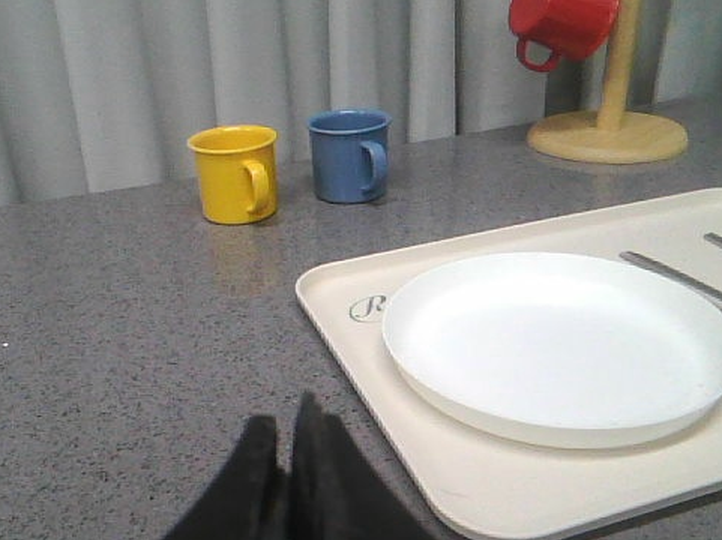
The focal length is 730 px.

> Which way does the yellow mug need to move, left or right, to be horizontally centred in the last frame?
right
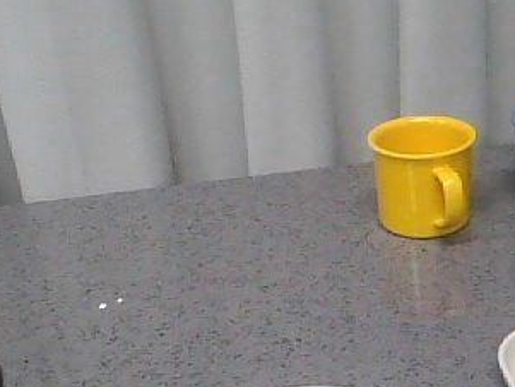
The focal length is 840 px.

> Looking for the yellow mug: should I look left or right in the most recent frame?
right
